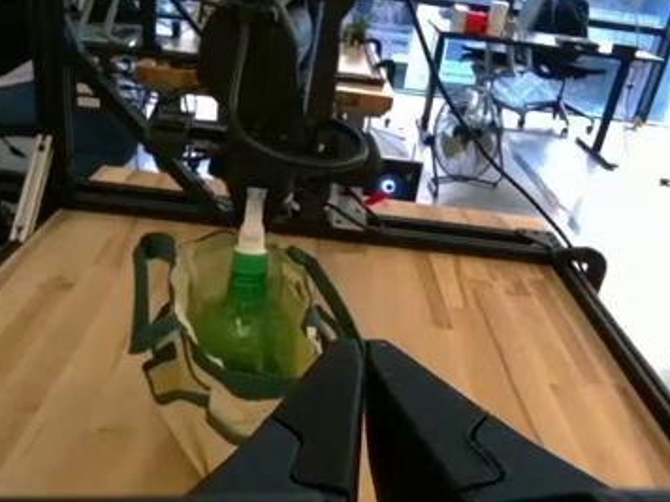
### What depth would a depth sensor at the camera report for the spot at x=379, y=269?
2.7 ft

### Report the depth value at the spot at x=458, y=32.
12.0 ft

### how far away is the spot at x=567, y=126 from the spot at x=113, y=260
14.0 ft

